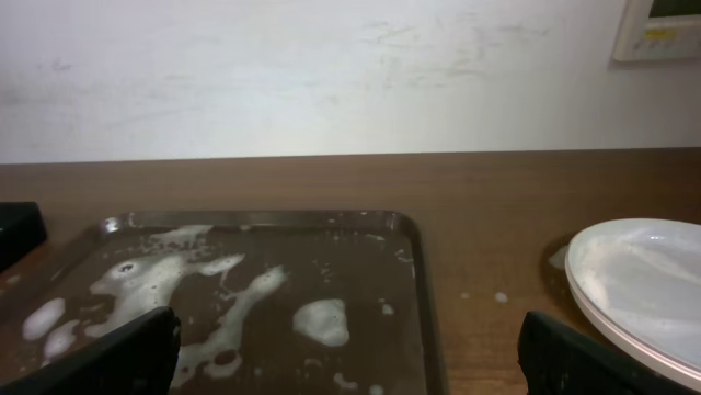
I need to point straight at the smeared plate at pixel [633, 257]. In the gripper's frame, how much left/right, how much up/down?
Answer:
273mm right; 122mm down
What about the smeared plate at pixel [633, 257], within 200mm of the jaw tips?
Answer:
no
